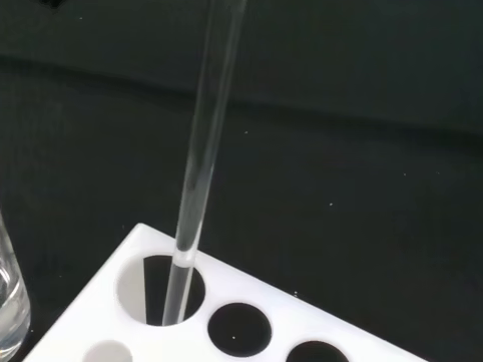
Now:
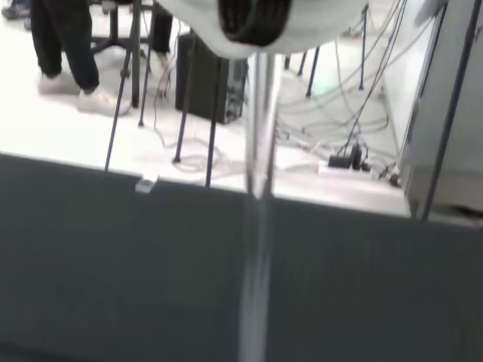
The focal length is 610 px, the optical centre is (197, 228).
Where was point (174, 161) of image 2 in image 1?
out of view
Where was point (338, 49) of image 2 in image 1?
out of view
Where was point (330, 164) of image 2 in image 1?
out of view
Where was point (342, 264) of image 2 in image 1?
out of view
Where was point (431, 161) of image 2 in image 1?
out of view
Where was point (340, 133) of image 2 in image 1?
out of view
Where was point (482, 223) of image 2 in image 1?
out of view
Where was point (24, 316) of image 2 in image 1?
out of view
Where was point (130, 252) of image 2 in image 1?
out of view
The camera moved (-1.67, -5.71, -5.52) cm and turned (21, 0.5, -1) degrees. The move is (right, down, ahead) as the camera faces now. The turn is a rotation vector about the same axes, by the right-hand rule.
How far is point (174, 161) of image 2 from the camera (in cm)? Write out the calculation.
In image 1: out of view, so can't triangulate
Depth: about 258.6 cm
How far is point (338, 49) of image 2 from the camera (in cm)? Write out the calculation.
In image 1: out of view, so can't triangulate
Depth: about 418.5 cm
